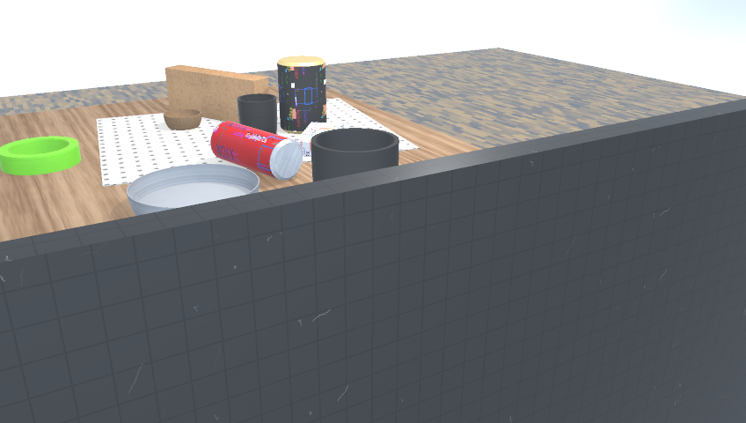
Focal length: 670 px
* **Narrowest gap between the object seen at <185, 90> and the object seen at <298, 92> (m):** 0.030
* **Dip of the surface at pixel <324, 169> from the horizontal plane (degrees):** 89
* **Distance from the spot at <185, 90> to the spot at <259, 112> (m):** 0.213
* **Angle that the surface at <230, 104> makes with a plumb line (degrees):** 0
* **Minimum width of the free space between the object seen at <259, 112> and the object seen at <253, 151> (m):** 0.079
